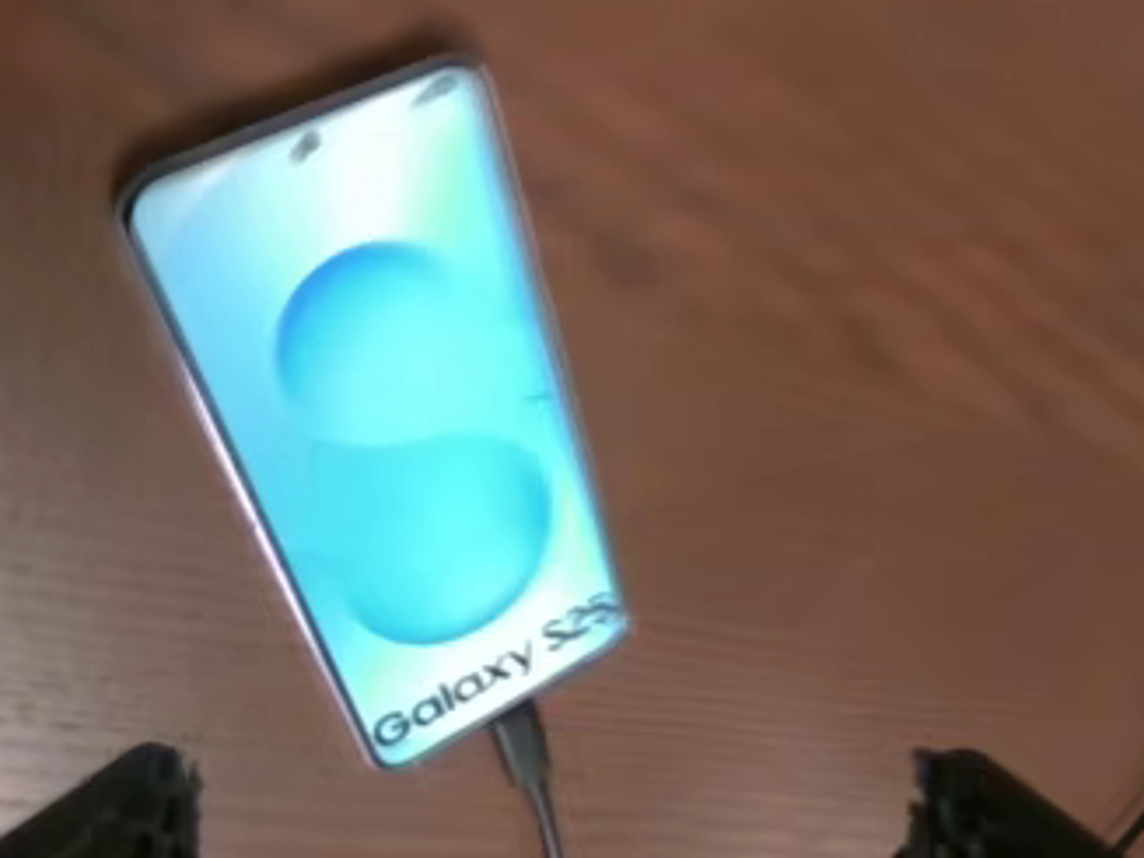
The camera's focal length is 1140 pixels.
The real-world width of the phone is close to 2.8in.
